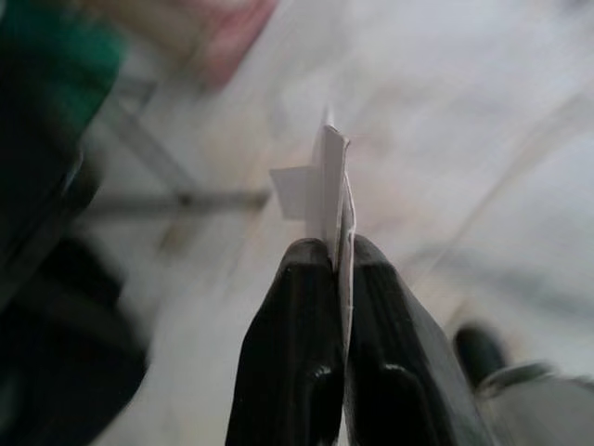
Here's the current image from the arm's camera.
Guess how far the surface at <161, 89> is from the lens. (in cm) 87.5 centimetres
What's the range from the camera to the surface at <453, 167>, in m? 0.640 metres
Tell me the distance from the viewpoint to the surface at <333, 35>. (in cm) 77.2 centimetres
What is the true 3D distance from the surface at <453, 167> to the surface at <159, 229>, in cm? 62.9 centimetres
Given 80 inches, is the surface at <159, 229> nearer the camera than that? yes
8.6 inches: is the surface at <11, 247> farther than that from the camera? yes
